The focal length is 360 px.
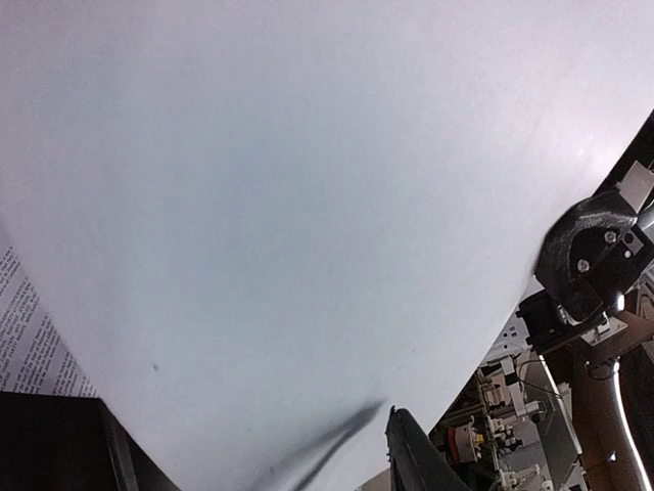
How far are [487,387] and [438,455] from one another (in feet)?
14.088

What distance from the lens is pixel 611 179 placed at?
160 millimetres

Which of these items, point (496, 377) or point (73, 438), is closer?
point (73, 438)

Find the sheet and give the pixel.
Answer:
(307,205)

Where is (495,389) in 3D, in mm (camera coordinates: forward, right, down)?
(3624, 1917, 1638)

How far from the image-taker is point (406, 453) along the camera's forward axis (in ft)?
0.228

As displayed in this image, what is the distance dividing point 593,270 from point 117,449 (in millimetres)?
345

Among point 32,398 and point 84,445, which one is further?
point 84,445

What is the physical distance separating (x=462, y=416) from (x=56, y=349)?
3.552 metres

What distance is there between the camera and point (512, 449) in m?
3.080

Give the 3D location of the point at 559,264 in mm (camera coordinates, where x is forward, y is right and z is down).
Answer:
(133, 99, 8)

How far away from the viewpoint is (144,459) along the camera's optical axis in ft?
0.780

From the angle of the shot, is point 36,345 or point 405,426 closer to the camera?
point 405,426

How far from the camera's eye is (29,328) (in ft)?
0.662

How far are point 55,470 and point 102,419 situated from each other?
68mm

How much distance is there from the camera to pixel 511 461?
116.83 inches

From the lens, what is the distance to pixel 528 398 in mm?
803

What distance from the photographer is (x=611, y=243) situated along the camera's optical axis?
14.1 centimetres
